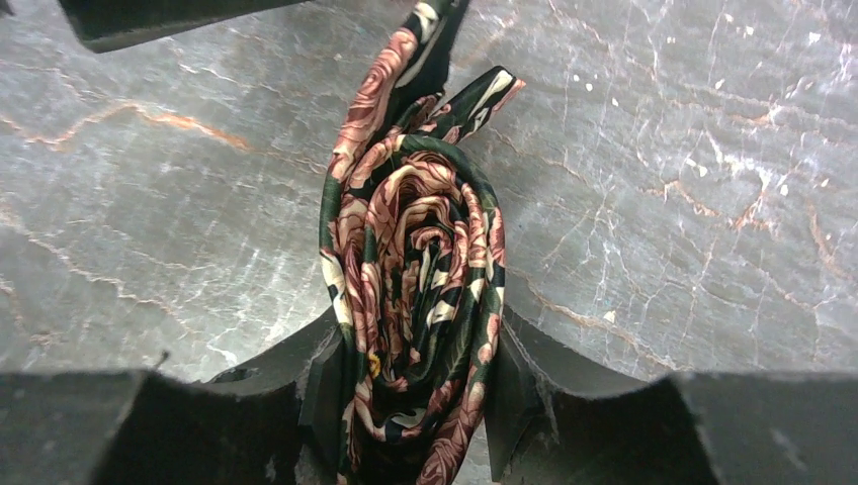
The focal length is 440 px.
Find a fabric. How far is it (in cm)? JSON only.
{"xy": [409, 221], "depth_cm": 12.1}
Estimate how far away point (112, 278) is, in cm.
19.8
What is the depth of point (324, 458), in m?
0.075
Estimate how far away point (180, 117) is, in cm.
21.8
